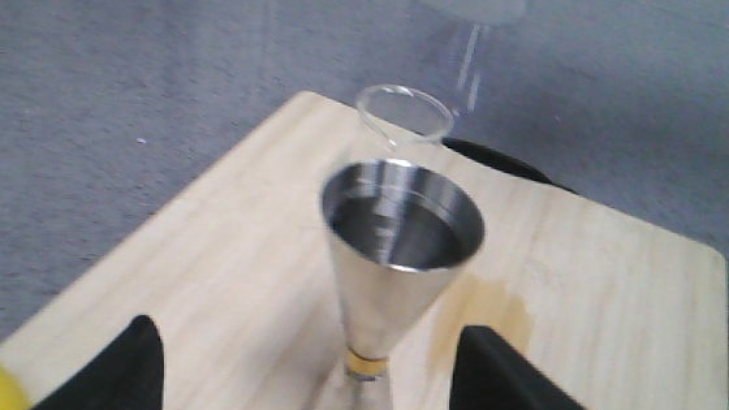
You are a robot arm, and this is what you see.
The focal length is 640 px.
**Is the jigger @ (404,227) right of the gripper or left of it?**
right

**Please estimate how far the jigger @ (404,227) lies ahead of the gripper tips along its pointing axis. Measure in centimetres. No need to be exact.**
9

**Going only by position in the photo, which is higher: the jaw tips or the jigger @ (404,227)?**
the jigger @ (404,227)

